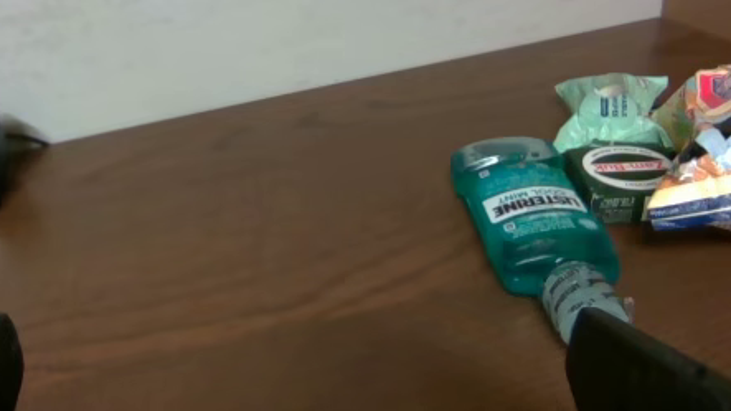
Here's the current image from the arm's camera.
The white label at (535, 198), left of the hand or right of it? right
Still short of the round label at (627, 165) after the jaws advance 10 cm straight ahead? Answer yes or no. yes
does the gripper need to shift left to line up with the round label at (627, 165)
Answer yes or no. no
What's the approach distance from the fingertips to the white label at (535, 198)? 22.7 cm
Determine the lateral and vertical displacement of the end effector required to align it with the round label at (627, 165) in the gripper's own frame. right 23.3 cm, down 7.9 cm
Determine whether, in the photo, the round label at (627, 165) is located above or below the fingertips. above
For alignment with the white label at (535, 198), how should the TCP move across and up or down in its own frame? right 15.4 cm, down 8.5 cm
